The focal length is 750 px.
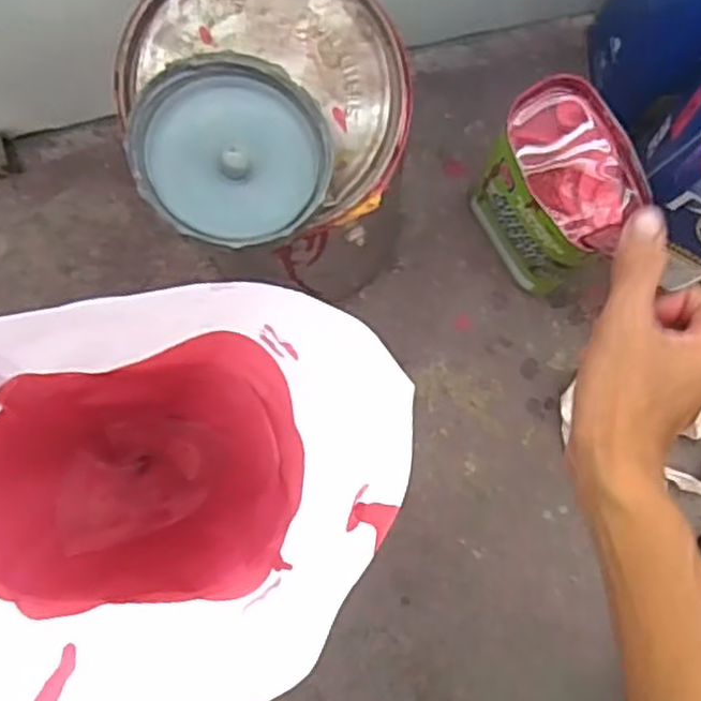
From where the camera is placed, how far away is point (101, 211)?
66.2cm

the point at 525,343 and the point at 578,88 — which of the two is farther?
the point at 525,343

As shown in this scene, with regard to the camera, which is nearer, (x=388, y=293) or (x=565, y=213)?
(x=565, y=213)

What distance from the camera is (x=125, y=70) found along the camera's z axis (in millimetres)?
470

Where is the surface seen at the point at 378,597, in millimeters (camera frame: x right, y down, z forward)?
(27, 225, 656)

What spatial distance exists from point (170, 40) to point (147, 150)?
0.240 ft

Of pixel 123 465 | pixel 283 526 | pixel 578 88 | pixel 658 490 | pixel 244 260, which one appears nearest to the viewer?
pixel 283 526

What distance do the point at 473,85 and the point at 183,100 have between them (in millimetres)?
316

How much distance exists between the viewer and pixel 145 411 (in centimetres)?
22.8

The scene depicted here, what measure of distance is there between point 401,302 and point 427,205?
0.282 feet

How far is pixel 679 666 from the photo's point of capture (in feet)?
1.045

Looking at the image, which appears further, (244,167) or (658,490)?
(244,167)

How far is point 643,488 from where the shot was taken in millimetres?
366

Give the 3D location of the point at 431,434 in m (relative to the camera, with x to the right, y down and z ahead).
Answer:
(0.074, 0.077, 0.660)

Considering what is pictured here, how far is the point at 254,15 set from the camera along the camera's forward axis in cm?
46.8

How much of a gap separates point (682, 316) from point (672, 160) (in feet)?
0.382

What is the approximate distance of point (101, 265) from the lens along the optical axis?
657mm

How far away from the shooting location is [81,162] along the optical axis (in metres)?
0.667

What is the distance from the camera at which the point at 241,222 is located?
1.436 ft

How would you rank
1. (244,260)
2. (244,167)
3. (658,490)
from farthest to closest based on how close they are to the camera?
(244,260), (244,167), (658,490)

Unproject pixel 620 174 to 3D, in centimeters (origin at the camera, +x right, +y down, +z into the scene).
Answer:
(17.9, -11.3, 49.9)

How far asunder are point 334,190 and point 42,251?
31.3 cm

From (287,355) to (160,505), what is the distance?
0.254ft
